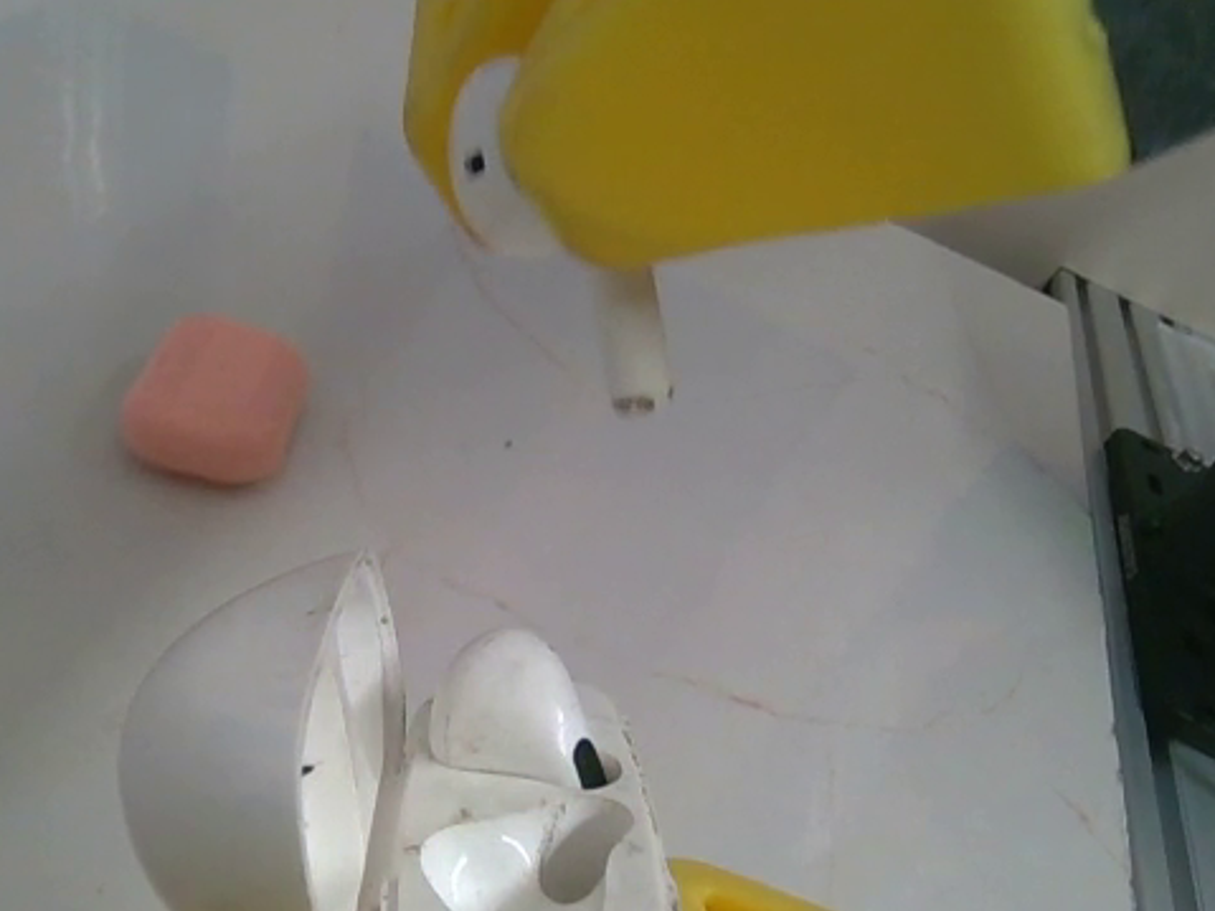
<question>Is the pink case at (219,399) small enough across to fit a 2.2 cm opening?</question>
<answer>No.</answer>
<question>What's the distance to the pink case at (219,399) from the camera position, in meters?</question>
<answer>0.275</answer>
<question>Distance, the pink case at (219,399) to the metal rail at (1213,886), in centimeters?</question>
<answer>31.9</answer>
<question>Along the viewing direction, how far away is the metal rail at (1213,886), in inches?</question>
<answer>11.4</answer>
